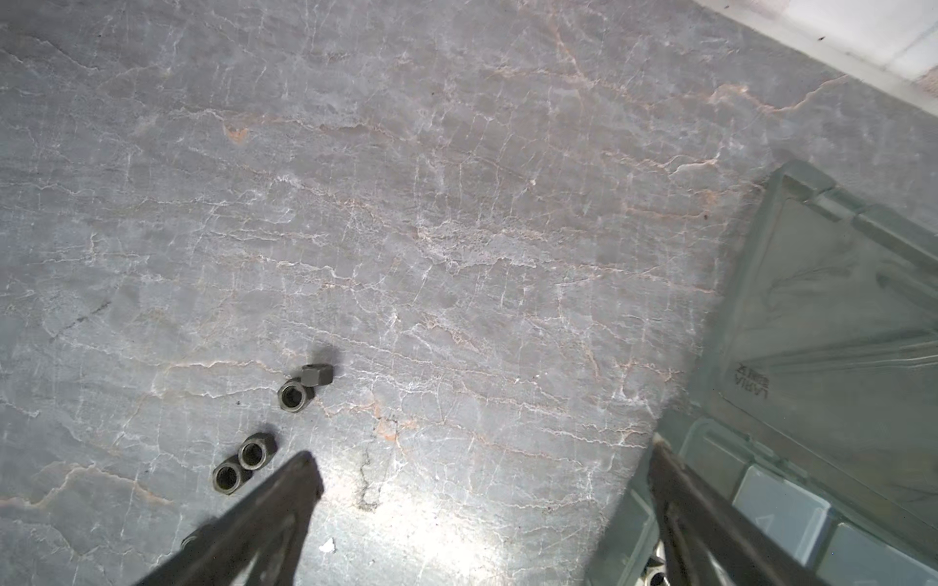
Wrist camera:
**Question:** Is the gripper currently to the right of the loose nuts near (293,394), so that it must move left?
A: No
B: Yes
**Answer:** B

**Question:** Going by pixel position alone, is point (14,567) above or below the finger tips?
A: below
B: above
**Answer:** A

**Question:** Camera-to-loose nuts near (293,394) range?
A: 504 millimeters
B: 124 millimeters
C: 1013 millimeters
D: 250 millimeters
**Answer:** D

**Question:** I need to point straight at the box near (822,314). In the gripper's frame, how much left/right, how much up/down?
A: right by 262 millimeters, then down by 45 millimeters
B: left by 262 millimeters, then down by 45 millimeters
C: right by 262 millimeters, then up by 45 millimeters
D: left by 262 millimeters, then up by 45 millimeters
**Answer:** A

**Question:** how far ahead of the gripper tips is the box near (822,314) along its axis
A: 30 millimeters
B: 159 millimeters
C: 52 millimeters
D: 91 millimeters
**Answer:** B

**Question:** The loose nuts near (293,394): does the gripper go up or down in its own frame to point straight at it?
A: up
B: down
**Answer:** B

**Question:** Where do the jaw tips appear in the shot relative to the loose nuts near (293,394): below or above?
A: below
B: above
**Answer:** A

